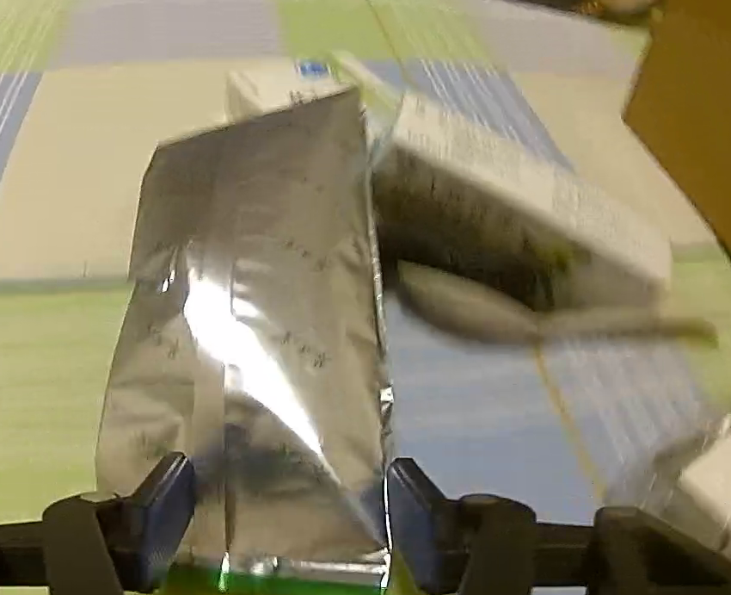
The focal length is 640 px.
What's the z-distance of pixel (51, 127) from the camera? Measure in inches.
about 11.3 in
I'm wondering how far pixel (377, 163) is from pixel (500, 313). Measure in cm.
about 7.1 cm
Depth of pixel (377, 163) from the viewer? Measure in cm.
about 22.2 cm
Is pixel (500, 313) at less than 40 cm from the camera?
yes
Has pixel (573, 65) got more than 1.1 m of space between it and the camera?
no
